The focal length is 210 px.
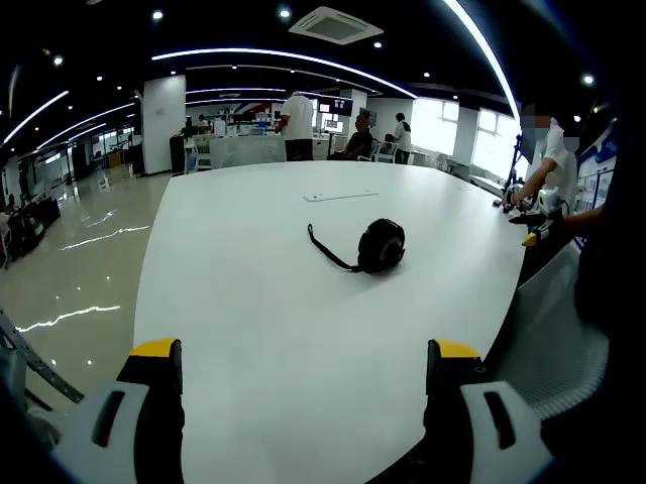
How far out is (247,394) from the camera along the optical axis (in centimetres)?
16.9

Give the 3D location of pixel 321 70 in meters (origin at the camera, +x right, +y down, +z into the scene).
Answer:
(0.192, -4.581, 4.087)

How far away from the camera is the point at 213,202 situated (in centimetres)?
58.4

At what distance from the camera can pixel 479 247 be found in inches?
19.15

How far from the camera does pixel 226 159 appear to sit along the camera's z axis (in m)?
1.030

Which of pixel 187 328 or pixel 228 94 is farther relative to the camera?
pixel 228 94

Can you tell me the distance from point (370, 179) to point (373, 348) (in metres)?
0.881

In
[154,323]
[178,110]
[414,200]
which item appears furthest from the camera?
[178,110]

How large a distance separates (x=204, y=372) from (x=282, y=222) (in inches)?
14.74

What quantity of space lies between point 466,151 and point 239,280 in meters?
6.244

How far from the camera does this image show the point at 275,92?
5.308 metres

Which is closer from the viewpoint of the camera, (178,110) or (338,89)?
(178,110)

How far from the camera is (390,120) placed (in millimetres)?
5748

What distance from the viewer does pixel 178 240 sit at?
394 millimetres

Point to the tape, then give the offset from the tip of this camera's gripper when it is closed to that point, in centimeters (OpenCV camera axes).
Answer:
(382, 245), offset (10.6, -6.1, 21.7)

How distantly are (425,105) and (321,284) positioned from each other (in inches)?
274.19

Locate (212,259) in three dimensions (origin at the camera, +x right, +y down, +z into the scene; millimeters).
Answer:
(-183, 23, 352)

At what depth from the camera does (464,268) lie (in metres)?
0.389
